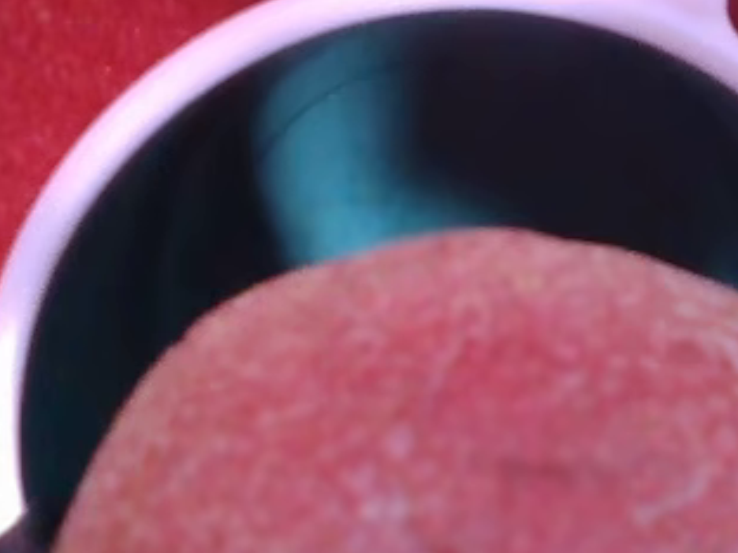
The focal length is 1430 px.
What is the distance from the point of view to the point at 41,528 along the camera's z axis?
0.112 m

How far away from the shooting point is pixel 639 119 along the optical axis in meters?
0.164

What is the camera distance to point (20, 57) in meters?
0.179

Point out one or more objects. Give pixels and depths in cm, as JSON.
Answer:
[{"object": "peach", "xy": [547, 523], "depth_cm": 8.0}]

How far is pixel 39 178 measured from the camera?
0.603 feet

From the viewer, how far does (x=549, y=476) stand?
0.082m

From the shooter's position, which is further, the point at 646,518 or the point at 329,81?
the point at 329,81

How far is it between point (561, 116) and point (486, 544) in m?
0.094

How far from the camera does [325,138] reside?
0.168 meters

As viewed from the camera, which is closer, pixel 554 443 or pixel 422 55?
pixel 554 443

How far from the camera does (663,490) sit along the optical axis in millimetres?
81

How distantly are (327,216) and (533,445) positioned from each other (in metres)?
0.090

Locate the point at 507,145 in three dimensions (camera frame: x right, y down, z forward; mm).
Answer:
(16, -15, 168)

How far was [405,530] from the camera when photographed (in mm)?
80

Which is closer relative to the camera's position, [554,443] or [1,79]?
[554,443]

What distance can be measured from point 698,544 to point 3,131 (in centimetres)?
12.5

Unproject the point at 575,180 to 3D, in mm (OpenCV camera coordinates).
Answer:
(25, -11, 169)

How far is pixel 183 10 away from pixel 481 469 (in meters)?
0.107
